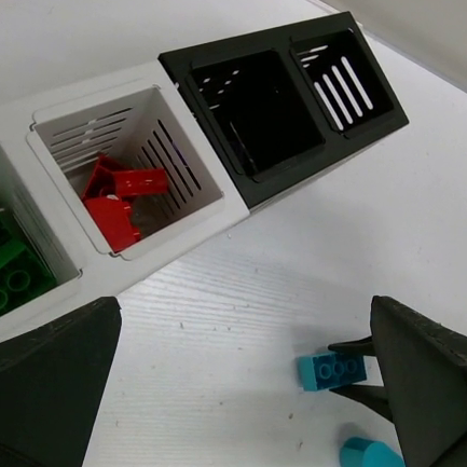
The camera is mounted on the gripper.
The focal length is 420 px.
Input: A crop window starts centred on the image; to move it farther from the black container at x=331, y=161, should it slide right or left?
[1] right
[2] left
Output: 2
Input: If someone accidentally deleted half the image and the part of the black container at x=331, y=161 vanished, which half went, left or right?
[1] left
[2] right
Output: 2
